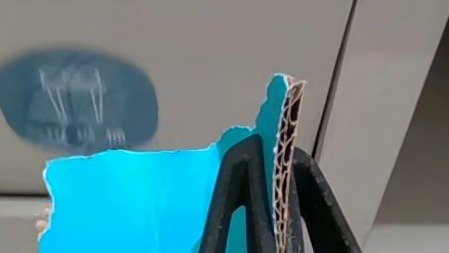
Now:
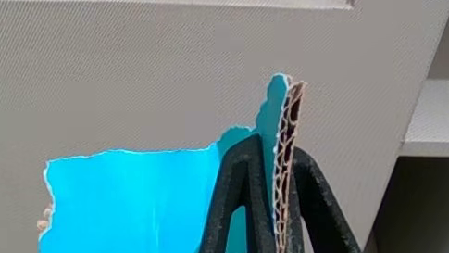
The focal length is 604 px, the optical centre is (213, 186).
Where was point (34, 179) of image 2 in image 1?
out of view
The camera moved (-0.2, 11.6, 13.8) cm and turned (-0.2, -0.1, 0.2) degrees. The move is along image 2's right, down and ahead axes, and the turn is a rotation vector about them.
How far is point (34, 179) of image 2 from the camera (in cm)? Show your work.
In image 1: out of view, so can't triangulate
Depth by eye ~ 41.9 cm
